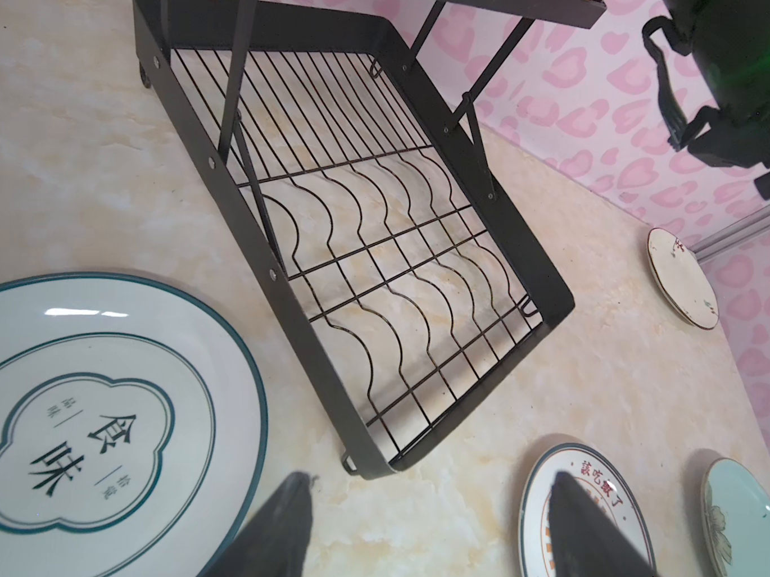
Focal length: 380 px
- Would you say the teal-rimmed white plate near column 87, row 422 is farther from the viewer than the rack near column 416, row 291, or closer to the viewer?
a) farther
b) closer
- b
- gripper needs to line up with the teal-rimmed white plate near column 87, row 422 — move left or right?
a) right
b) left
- b
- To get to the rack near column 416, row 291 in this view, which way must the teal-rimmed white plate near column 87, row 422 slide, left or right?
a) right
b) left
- a
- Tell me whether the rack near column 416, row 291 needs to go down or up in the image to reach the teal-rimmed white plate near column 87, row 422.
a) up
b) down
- b
